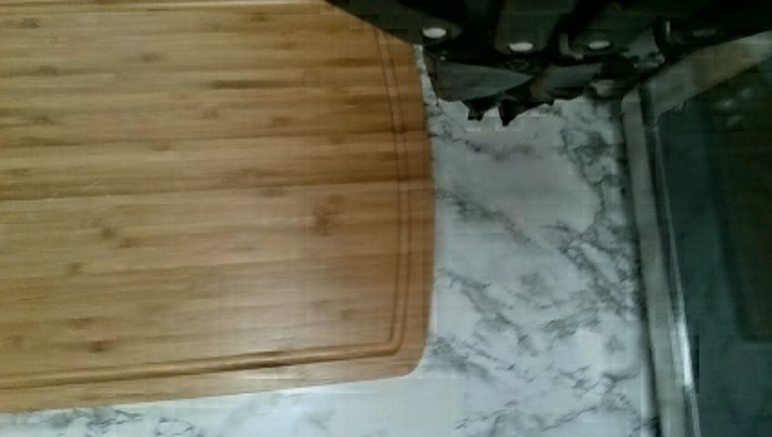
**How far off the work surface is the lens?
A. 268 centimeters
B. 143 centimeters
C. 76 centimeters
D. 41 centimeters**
D. 41 centimeters

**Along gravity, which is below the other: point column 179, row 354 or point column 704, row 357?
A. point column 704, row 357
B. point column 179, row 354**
B. point column 179, row 354

